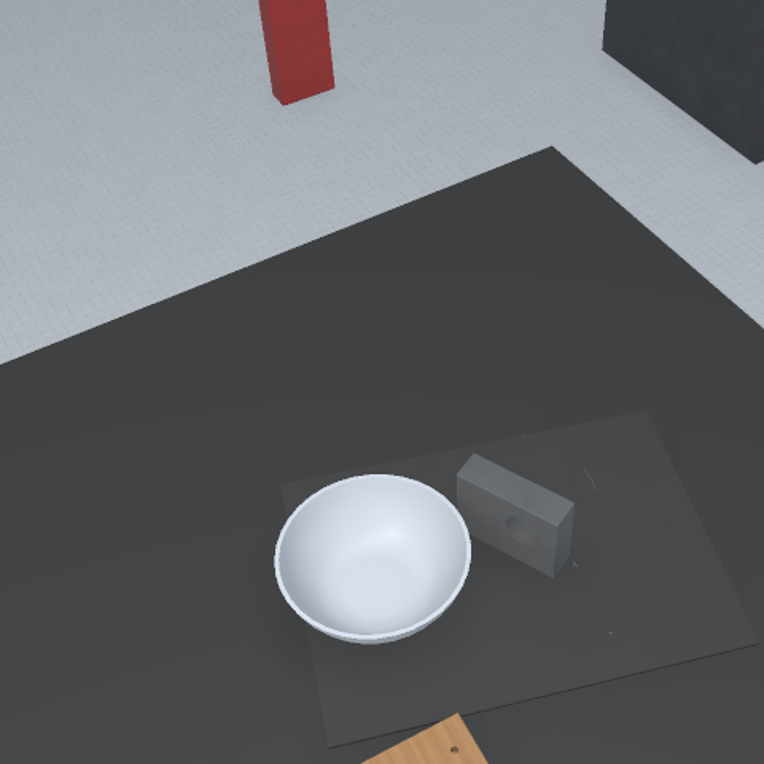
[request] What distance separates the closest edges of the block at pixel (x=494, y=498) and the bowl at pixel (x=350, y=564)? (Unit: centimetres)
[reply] 1.0
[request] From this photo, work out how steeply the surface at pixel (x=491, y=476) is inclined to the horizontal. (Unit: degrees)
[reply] 0
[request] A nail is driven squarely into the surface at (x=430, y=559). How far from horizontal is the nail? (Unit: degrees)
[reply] 50
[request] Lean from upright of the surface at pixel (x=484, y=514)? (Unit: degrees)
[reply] 0
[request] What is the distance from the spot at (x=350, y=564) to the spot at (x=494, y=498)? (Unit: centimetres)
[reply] 11.8
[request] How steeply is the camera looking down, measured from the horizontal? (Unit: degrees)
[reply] 47
